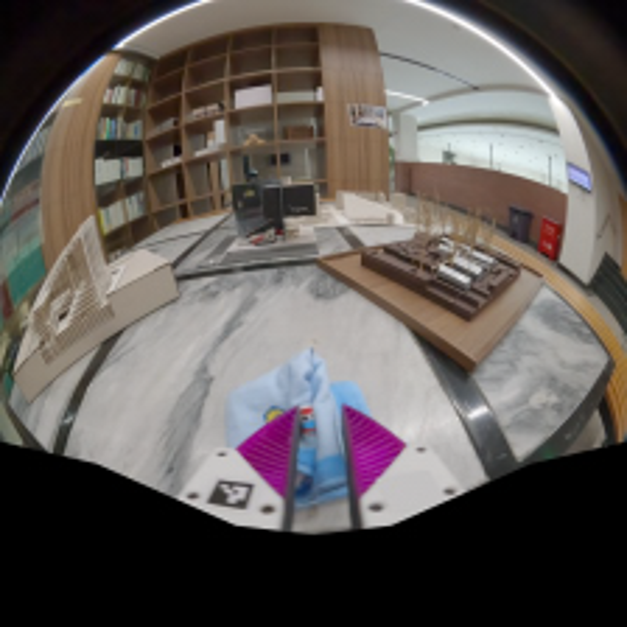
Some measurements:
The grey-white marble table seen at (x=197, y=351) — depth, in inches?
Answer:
13.7 in
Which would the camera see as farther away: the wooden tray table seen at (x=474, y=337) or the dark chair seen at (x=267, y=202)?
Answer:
The dark chair
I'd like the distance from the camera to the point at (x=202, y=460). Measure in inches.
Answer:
7.8 in
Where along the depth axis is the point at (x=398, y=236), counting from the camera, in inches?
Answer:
32.2 in
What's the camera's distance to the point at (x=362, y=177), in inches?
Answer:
97.0 in
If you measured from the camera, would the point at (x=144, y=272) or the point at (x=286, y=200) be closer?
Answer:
The point at (x=144, y=272)
